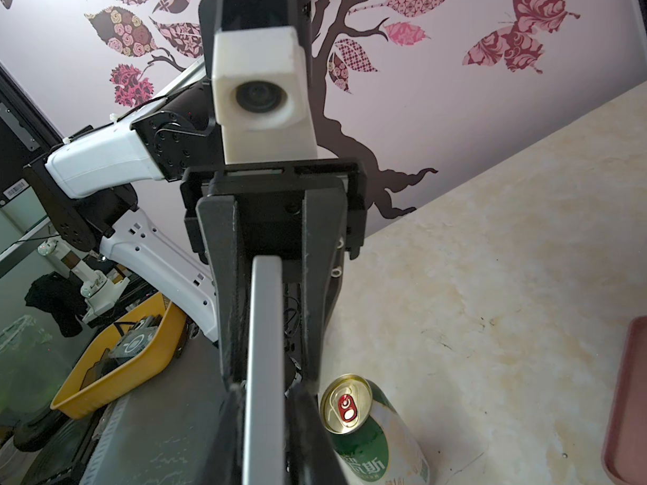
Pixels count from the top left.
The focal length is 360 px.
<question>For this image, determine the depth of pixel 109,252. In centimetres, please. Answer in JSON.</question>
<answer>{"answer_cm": 41.8}</answer>
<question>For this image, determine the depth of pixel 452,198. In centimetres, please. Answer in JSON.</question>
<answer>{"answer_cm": 69.9}</answer>
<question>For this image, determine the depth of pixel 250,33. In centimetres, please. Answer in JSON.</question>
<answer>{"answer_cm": 12.2}</answer>
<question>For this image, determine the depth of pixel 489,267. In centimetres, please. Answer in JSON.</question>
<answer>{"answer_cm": 53.9}</answer>
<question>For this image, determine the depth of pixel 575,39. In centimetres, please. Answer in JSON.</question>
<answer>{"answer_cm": 68.1}</answer>
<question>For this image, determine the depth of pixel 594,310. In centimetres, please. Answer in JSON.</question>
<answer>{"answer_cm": 42.7}</answer>
